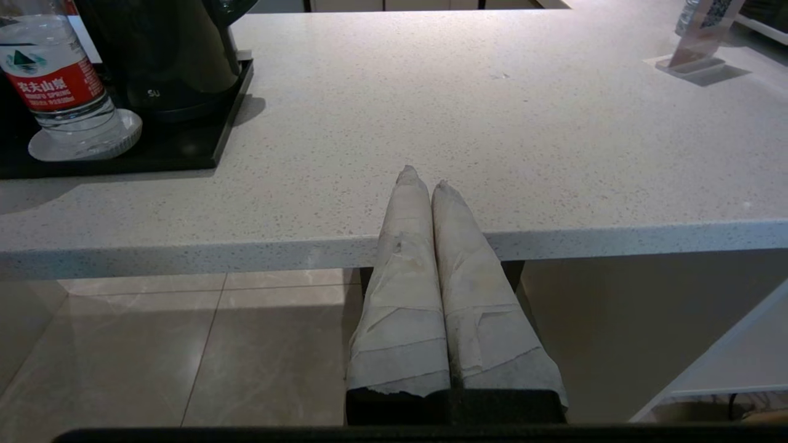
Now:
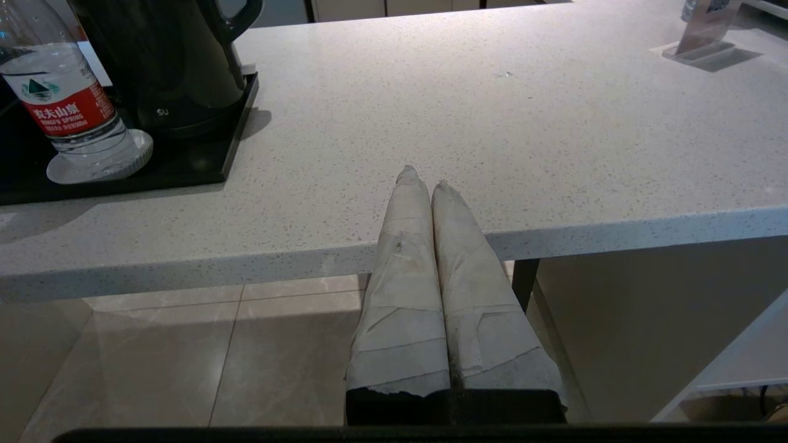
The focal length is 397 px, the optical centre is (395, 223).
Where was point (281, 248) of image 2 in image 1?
[270, 238]
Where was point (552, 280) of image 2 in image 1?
[535, 282]
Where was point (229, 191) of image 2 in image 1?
[219, 177]
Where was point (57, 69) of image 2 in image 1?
[45, 41]
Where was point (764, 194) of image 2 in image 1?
[747, 207]
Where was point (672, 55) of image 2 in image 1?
[665, 67]
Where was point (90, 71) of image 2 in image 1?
[79, 46]
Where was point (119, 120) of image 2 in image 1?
[108, 99]
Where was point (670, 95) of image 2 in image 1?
[661, 106]
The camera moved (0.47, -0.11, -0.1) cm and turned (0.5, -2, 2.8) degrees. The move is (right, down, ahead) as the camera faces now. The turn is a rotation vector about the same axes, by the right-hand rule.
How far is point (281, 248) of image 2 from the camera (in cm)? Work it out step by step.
Same point in image 1: (270, 238)
Lens distortion: small
With the camera's turn undone = (270, 238) rotated by (-0.5, 2, -2.8) degrees = (286, 247)
Parallax in x = 286 − 281 = 5 px, too small to triangulate
Estimated depth ≈ 32.0 cm
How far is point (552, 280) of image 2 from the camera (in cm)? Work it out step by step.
Same point in image 1: (535, 282)
Lens distortion: small
With the camera's turn undone = (535, 282) rotated by (-0.5, 2, -2.8) degrees = (554, 279)
Parallax in x = 554 − 552 = 2 px, too small to triangulate
Estimated depth ≈ 112.5 cm
